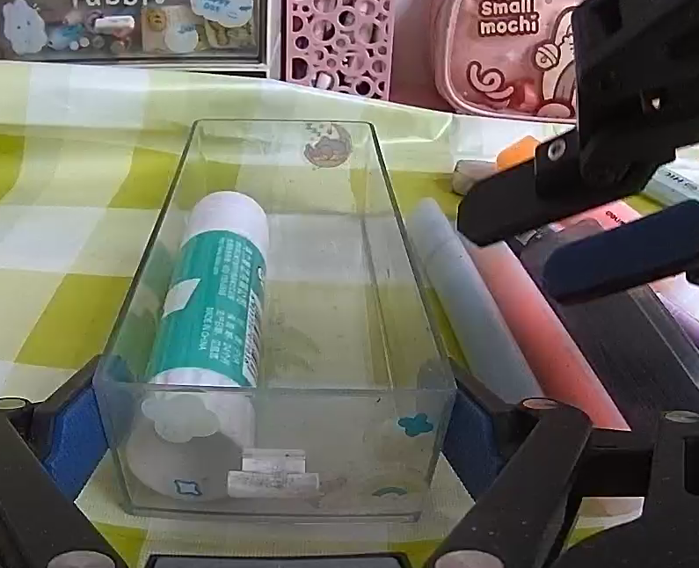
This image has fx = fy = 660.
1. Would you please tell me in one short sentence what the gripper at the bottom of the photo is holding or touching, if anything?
The gripper's jaws are on either side of the clear plastic container and appear to be gripping it.
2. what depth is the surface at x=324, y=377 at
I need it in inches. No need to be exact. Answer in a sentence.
The distance from the camera to the surface at x=324, y=377 is 7 inches.
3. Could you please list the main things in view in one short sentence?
There is a clear container with a glue stick inside, some pens or markers, a pink holder with round holes, a pink pouch, a checked tablecloth and parts of robot grippers.
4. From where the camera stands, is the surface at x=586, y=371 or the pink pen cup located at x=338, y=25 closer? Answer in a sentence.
When the surface at x=586, y=371 and the pink pen cup located at x=338, y=25 are compared by distance to the camera, the closer is the surface at x=586, y=371.
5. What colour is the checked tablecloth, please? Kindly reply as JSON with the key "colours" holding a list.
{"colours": ["green", "white"]}
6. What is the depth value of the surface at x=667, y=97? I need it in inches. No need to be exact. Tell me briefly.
The surface at x=667, y=97 is at a depth of 4 inches.
